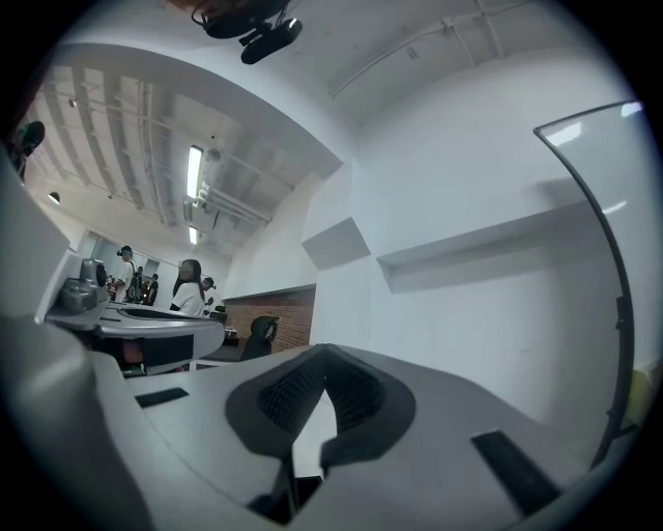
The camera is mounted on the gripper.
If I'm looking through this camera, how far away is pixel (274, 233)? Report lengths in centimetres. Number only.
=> 220.6
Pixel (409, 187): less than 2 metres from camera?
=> Yes
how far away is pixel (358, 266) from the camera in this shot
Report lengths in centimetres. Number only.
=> 75.4
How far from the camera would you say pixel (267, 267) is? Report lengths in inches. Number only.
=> 75.6
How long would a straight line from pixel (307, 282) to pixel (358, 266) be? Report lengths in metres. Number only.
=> 0.521
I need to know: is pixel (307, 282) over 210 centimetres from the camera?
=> No
